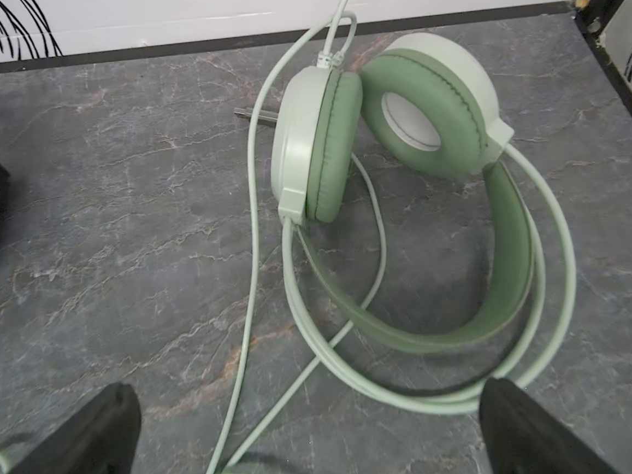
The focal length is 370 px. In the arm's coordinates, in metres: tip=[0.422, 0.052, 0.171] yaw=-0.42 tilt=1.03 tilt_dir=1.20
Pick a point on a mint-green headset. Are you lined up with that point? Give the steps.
Mint-green headset: pixel (294, 136)
Spot straight below the gripper: (323, 419)
Offset right in the image ≈ -0.011 m
Offset up in the image ≈ 0.134 m
Image right, in the arm's axes = (cos(yaw), sin(yaw)) = (cos(-0.42), sin(-0.42)) = (0.913, -0.408)
Image up, in the arm's axes = (-sin(yaw), cos(yaw)) = (0.408, 0.913)
Move = offset right * image right + offset up * image up = -0.011 * (0.913, -0.408) + 0.134 * (0.408, 0.913) = (0.045, 0.127) m
Target = tip + move = (0.422, 0.052) + (0.045, 0.127) = (0.467, 0.179) m
Length of the move = sqrt(0.045^2 + 0.127^2) = 0.135 m
Lined up (within 0.02 m)? 0.135 >= 0.02, so no
